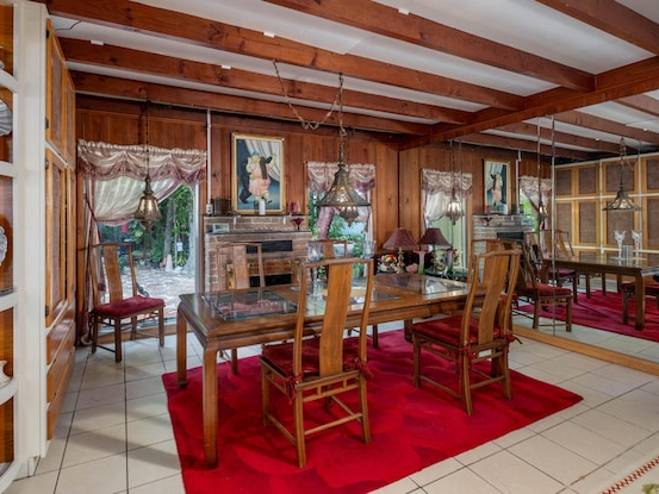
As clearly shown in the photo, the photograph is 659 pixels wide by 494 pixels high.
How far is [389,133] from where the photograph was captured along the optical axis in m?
6.05

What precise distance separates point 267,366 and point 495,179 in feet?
19.4

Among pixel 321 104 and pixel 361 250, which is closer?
pixel 321 104

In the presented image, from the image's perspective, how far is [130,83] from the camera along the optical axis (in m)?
3.85

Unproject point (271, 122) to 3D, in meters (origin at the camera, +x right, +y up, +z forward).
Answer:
(-0.76, 1.63, 5.08)

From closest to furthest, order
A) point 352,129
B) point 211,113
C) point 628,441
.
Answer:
1. point 628,441
2. point 211,113
3. point 352,129

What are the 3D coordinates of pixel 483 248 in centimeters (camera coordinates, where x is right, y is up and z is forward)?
(252, -2, 651)

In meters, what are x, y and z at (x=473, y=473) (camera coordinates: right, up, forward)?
(0.73, -1.14, 2.00)

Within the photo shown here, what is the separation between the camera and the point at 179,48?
10.3 feet

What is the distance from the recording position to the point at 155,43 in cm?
305

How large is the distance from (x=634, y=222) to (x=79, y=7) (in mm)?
5041

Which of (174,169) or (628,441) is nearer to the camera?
(628,441)

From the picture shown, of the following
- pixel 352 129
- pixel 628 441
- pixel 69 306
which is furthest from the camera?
pixel 352 129

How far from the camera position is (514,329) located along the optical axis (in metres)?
4.60

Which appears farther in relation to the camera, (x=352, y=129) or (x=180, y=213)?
(x=352, y=129)

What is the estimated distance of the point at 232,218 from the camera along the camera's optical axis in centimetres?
470

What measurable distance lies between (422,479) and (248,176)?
390 centimetres

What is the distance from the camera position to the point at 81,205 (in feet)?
13.5

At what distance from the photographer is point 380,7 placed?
2472mm

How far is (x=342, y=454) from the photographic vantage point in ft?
7.03

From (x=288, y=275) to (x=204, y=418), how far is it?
3.10 m

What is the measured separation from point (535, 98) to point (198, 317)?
13.5 feet

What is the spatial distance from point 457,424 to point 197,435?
1.59 m
